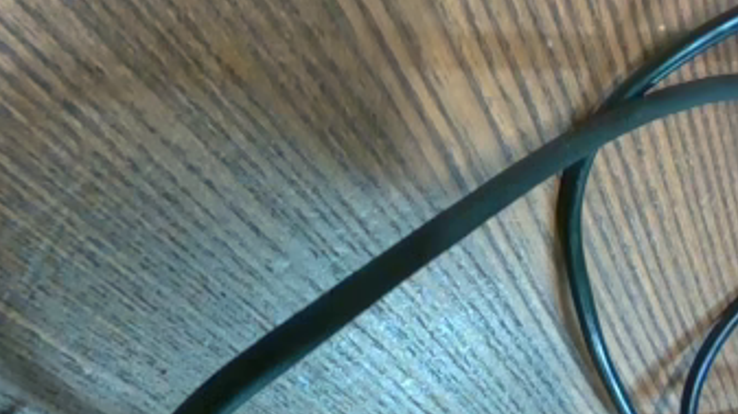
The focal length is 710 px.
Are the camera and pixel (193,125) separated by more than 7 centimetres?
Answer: Yep
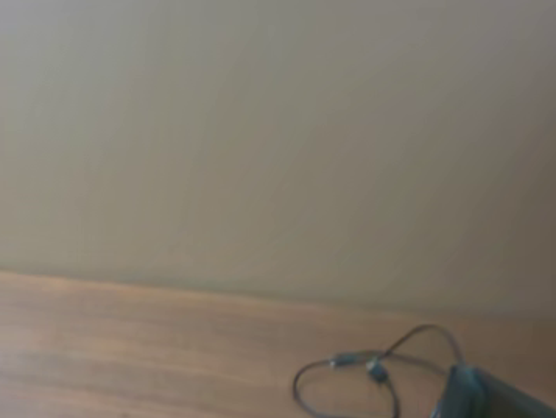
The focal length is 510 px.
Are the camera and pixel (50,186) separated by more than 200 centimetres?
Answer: Nope
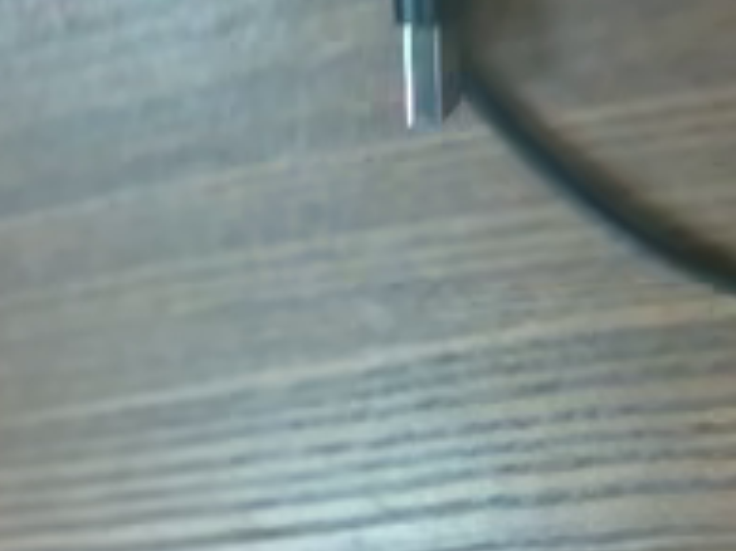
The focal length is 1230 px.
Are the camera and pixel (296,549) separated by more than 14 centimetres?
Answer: Yep
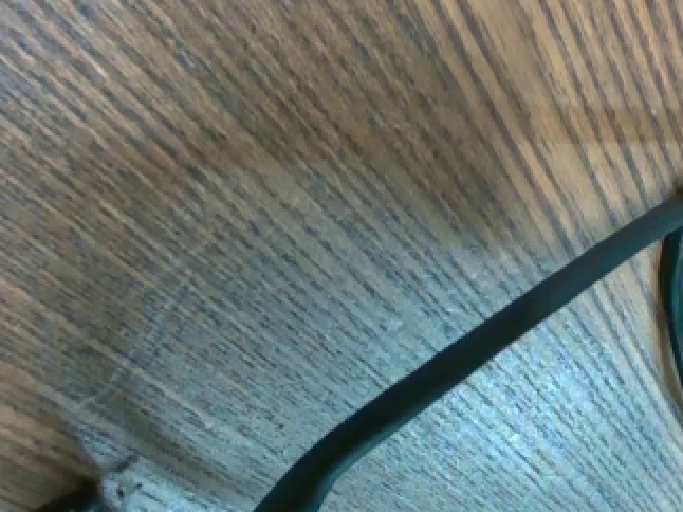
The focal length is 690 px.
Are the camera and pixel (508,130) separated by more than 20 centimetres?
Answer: Nope
